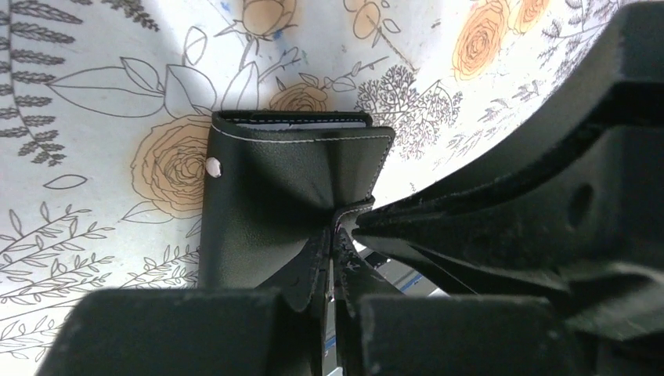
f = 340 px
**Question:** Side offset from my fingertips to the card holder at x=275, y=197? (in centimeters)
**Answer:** left: 1.9 cm

